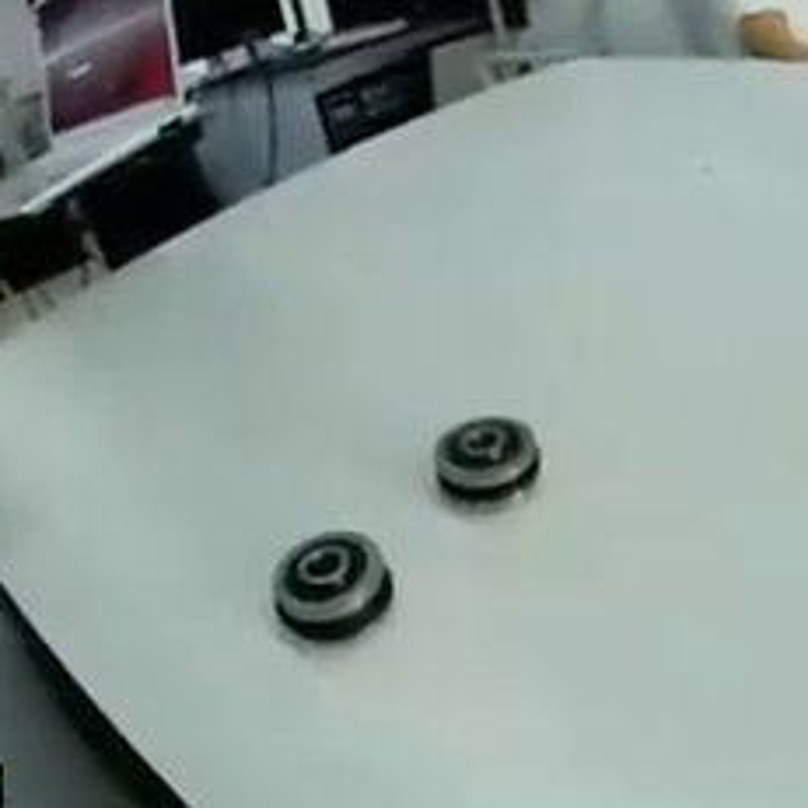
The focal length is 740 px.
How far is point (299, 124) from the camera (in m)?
2.21
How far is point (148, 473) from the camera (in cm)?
37.6
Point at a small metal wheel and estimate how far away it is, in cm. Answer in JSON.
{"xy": [334, 582], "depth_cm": 25.4}
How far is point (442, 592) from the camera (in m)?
0.27
